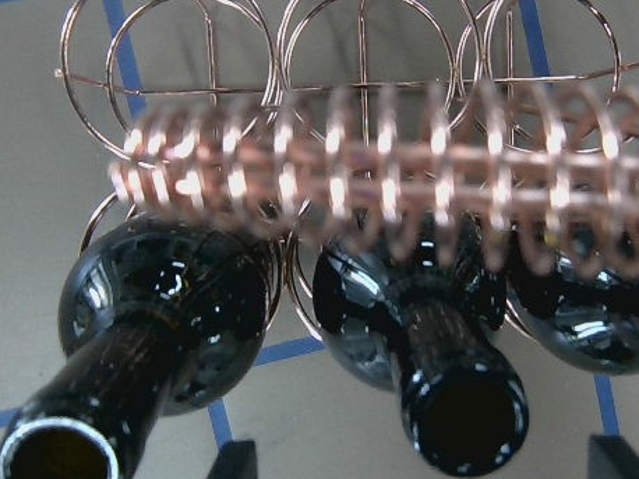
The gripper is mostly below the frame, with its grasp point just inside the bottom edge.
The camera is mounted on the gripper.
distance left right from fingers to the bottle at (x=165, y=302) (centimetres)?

7.6 centimetres to the left

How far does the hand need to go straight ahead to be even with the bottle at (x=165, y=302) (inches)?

1.8 inches

